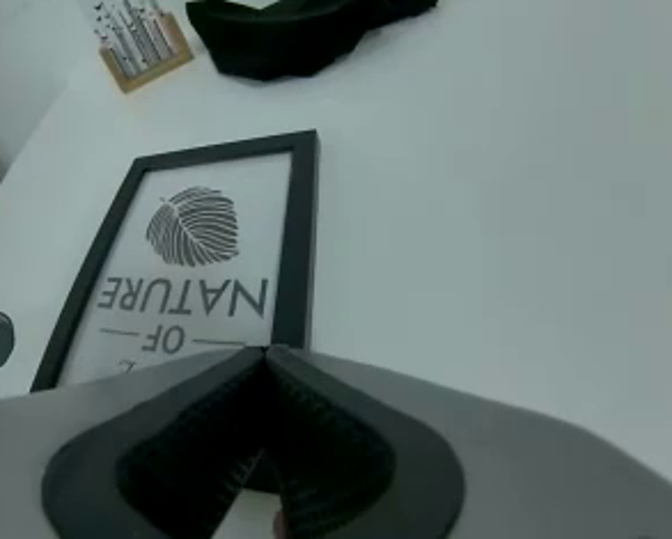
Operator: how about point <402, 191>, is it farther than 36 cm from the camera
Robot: No
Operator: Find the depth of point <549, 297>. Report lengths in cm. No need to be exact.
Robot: Approximately 16 cm
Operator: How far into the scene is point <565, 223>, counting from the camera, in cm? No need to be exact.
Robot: Approximately 18 cm
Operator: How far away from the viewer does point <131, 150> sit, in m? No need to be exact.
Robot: Approximately 0.27 m
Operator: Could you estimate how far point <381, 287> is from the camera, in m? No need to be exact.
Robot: Approximately 0.18 m
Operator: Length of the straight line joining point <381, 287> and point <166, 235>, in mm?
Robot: Approximately 136 mm
